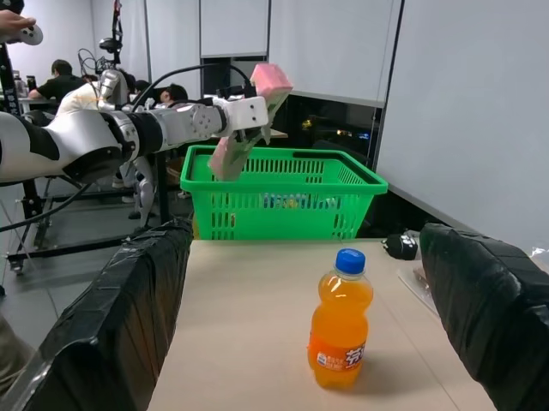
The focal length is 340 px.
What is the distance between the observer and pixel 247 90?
1.786 feet

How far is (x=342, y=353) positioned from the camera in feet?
1.128

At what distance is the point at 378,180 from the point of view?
71.6 cm

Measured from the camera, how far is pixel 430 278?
9.7 cm

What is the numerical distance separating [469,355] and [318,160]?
0.842 meters

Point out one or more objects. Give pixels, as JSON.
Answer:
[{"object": "green basket", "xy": [283, 193]}]

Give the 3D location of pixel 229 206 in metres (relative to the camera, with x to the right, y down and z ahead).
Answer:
(-0.081, -0.001, 0.676)

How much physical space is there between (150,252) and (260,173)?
811 mm

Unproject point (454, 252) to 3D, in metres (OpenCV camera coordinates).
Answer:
(0.045, 0.011, 0.083)

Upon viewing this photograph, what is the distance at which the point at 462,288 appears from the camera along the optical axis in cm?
7.8

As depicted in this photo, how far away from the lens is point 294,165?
2.925 ft

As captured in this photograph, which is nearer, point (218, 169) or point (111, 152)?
point (111, 152)

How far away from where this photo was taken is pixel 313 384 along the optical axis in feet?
1.208

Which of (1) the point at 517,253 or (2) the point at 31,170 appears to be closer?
(1) the point at 517,253

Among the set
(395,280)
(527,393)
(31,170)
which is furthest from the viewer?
(395,280)

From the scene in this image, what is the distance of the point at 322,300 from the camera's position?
1.166 ft

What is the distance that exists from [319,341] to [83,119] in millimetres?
351

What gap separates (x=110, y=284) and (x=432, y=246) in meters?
0.081
